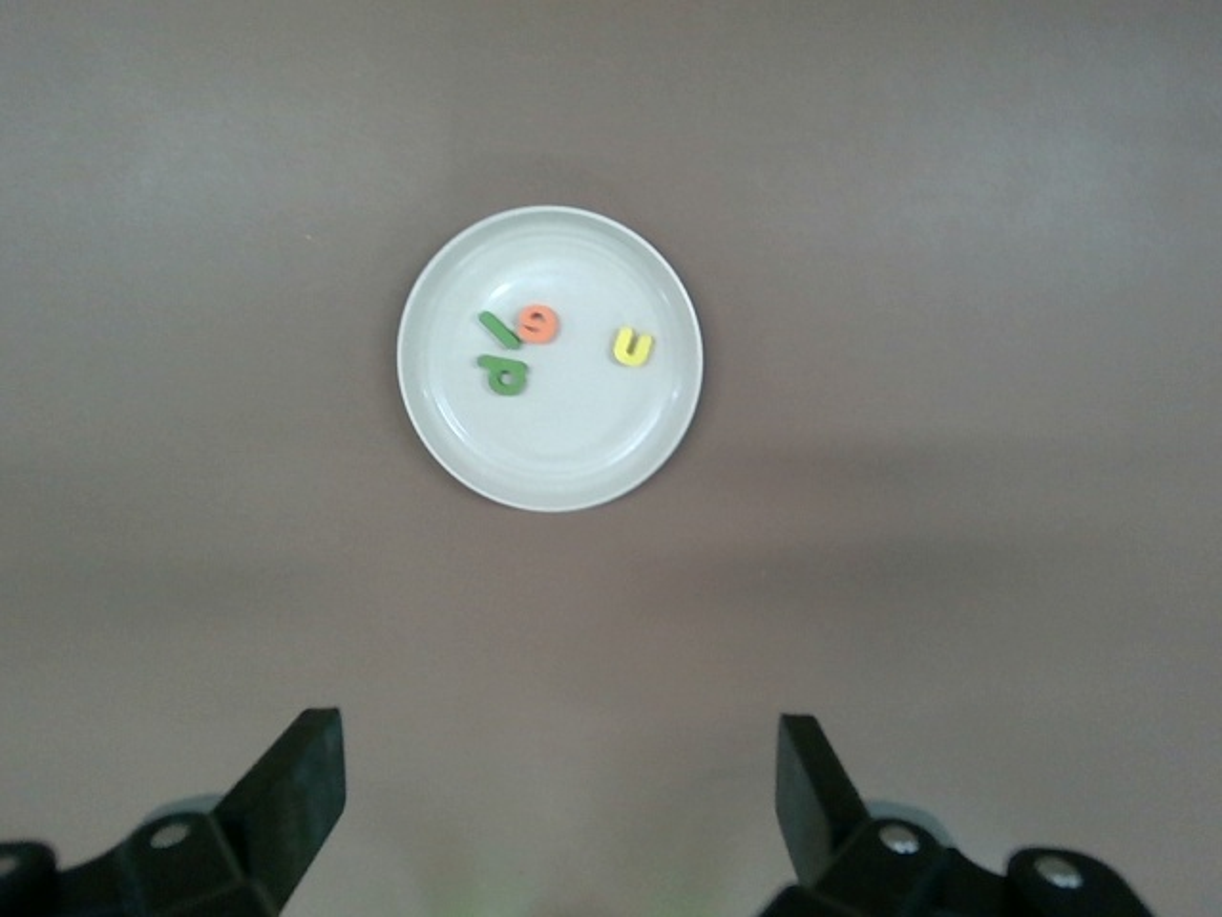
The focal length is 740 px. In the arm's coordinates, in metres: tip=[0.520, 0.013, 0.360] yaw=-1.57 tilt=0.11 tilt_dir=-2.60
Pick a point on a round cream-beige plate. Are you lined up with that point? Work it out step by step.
Round cream-beige plate: at (571, 430)
Going straight down, the gripper lands at: (565, 439)
Offset right in the image ≈ 0.004 m
Offset up in the image ≈ 0.006 m
Image right, in the arm's axes = (cos(yaw), sin(yaw)) = (cos(-1.57), sin(-1.57)) = (0.001, -1.000)
Image up, in the arm's axes = (-sin(yaw), cos(yaw)) = (1.000, 0.001)
Move = offset right · image right + offset up · image up = 0.004 · (0.001, -1.000) + 0.006 · (1.000, 0.001) = (0.006, -0.004) m
New position = tip + move = (0.520, 0.013) + (0.006, -0.004) = (0.526, 0.009) m
Distance to move = √(0.006² + (-0.004)²) = 0.007 m
Lined up (within 0.02 m)? 0.007 < 0.02, so yes
